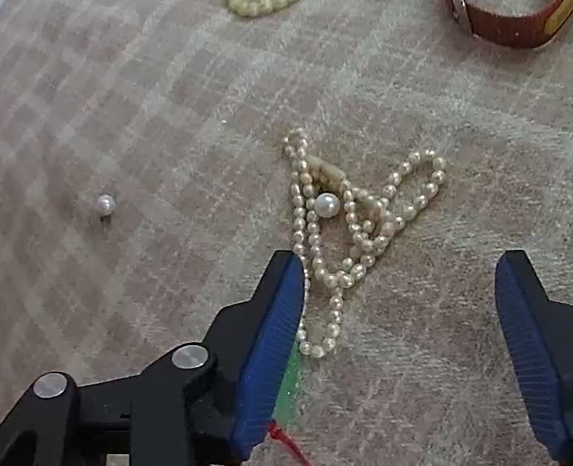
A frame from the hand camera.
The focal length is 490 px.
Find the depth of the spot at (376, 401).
13.4 cm
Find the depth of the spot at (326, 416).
14.0 cm
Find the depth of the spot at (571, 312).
8.2 cm
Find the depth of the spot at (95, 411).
8.0 cm
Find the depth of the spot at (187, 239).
18.8 cm
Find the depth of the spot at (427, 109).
16.1 cm
